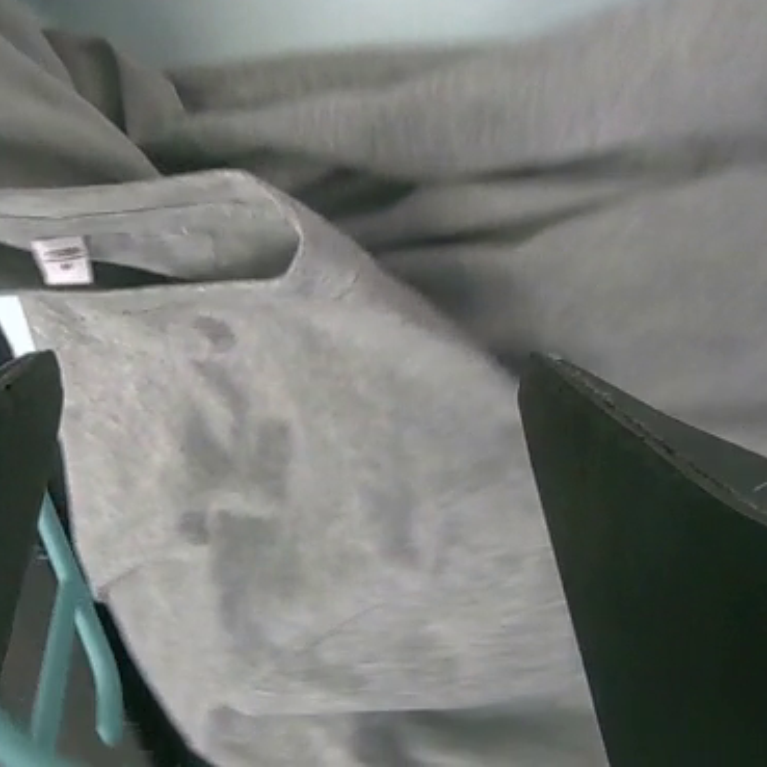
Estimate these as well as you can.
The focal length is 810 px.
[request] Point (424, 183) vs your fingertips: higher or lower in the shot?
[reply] higher
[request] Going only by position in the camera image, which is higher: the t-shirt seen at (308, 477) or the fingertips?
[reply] the fingertips
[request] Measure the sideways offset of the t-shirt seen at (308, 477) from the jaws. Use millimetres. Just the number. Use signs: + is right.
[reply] 7
